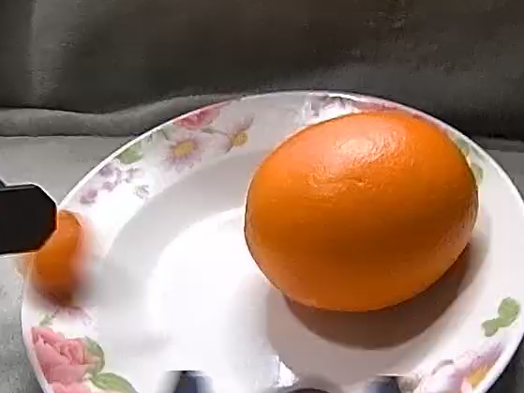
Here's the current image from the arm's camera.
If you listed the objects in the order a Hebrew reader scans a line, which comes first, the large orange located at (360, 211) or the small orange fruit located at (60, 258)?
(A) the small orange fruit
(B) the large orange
B
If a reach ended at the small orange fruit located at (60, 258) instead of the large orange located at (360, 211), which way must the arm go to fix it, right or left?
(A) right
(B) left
A
